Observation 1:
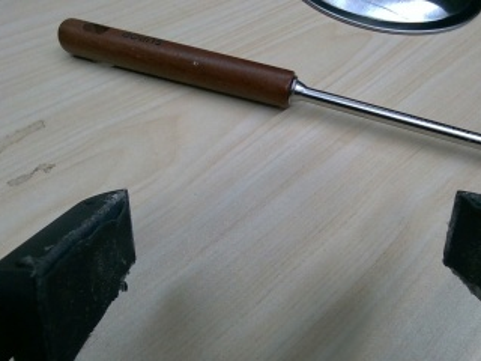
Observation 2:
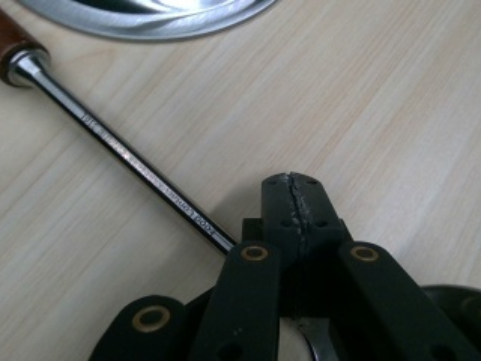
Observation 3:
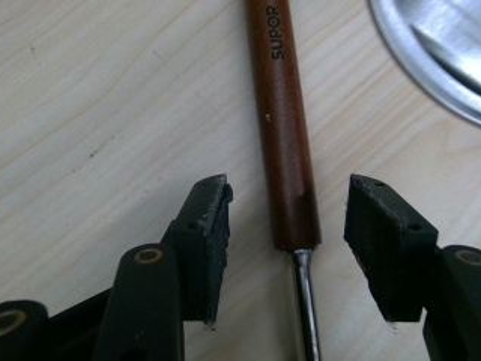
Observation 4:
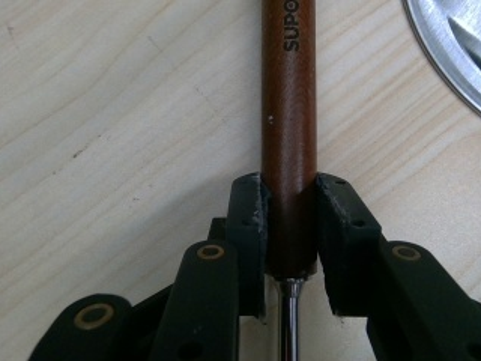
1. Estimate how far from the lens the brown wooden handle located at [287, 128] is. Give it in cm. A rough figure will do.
9 centimetres.
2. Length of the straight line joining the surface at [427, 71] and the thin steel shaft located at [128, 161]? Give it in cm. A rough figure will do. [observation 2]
13 centimetres.
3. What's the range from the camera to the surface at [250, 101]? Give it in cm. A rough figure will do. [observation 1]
17 centimetres.
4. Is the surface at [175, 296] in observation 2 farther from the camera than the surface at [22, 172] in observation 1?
No.
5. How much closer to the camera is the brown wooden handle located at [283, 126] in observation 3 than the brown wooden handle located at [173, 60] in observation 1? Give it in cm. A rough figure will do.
4 centimetres.
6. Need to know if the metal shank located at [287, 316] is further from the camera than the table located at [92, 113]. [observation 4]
No.
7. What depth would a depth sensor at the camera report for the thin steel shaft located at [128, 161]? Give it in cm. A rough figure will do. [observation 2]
11 centimetres.
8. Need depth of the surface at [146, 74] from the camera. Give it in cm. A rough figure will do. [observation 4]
12 centimetres.
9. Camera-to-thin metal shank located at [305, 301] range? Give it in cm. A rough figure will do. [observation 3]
11 centimetres.
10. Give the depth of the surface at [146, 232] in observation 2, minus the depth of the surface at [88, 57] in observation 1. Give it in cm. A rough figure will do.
-7 centimetres.
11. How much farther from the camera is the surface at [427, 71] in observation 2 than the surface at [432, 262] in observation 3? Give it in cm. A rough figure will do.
7 centimetres.
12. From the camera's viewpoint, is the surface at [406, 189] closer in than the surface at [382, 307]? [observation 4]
No.
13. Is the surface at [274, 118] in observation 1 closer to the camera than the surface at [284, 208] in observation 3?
No.
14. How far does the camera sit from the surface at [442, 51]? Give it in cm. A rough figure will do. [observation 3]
13 centimetres.
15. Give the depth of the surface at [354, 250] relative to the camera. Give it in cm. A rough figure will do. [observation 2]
7 centimetres.
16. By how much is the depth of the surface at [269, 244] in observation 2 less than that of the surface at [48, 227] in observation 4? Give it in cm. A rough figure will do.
4 centimetres.
